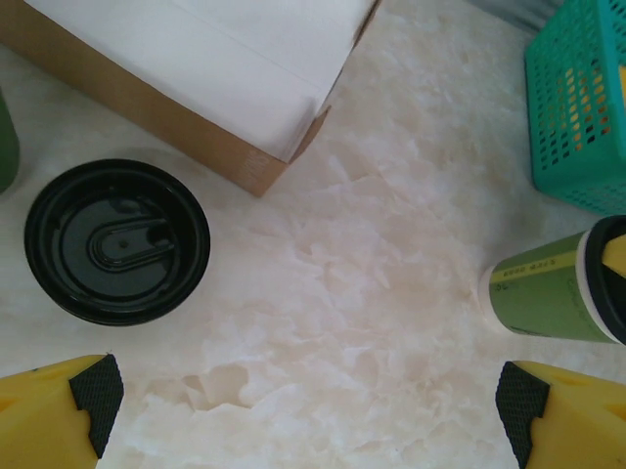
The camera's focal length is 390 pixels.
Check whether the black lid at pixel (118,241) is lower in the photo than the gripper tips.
No.
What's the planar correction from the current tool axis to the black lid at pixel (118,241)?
Left 10.8 centimeters / down 2.5 centimeters.
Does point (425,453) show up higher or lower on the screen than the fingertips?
Lower.
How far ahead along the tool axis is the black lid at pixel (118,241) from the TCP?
12.4 centimeters.
